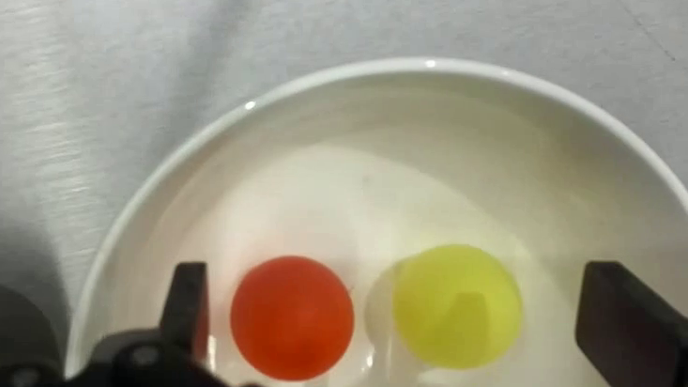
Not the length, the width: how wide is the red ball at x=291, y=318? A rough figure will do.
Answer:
About 4 cm
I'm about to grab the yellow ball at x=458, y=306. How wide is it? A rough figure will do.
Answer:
About 4 cm
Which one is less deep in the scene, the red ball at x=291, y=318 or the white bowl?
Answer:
The white bowl
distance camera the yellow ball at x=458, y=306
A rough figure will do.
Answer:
About 21 cm
